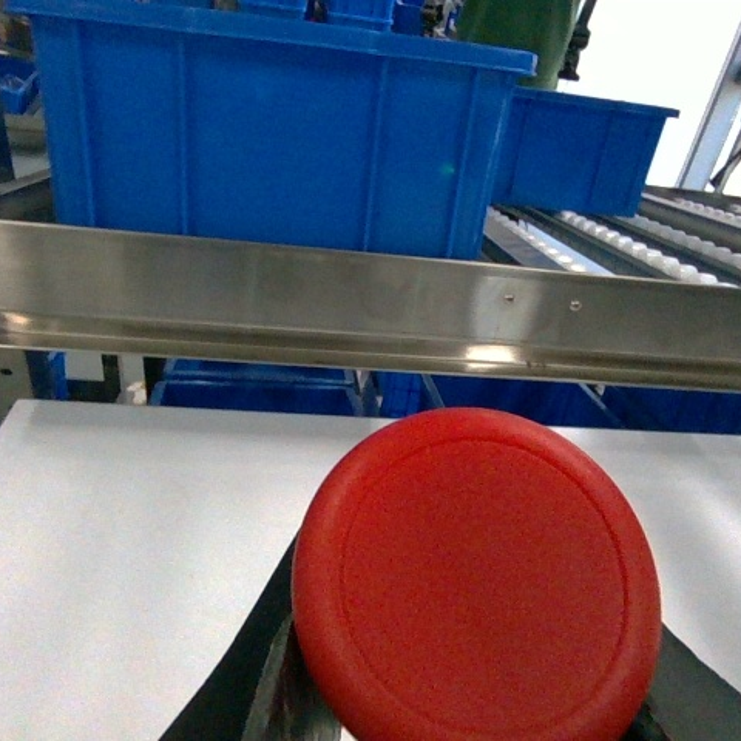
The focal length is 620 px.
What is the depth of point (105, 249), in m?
0.450
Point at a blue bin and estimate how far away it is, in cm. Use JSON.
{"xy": [250, 127], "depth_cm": 43.9}
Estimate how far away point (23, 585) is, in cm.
41.0
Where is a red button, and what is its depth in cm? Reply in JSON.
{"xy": [476, 593], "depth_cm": 6.4}
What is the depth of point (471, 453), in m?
0.068
